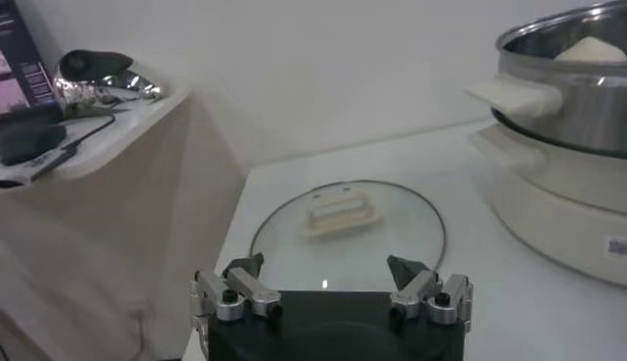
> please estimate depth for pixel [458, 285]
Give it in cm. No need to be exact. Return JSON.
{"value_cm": 17}
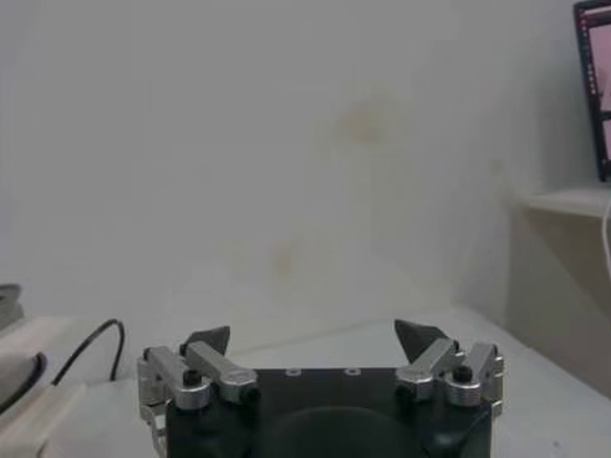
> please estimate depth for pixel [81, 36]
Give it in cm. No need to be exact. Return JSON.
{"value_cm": 58}
